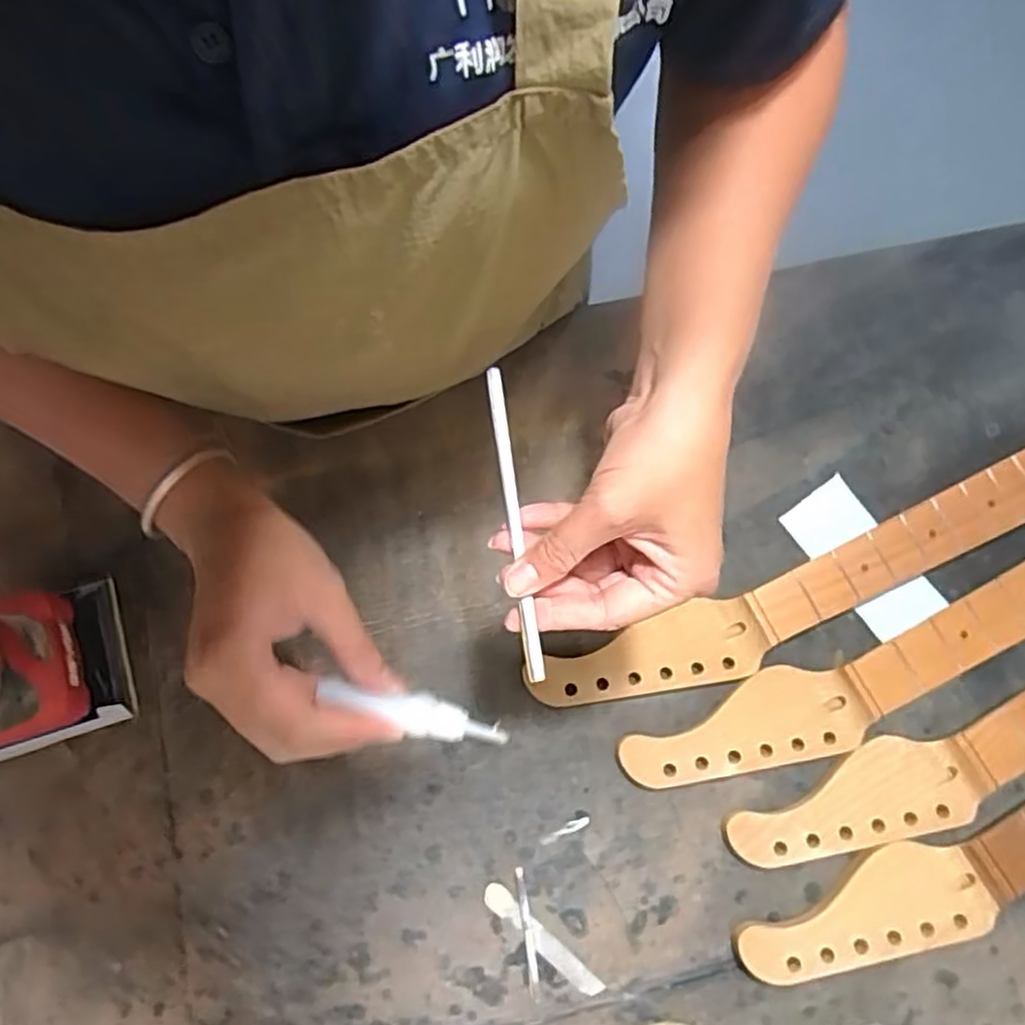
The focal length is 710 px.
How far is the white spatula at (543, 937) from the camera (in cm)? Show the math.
Edge pixels: (486, 887), (597, 995)
Physical span ≈ 11.0 cm
Span in pixels = √((597 - 486)² + (995 - 887)²) = 155 px
Depth = focal length × physical span / span in pixels = 710 × 11.0 / 155 = 50.4 cm
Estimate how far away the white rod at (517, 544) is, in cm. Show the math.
Edge pixels: (491, 366), (537, 684)
Physical span ≈ 15.8 cm
Span in pixels = √((537 - 491)² + (684 - 366)²) = 321 px
Depth = focal length × physical span / span in pixels = 710 × 15.8 / 321 = 34.9 cm
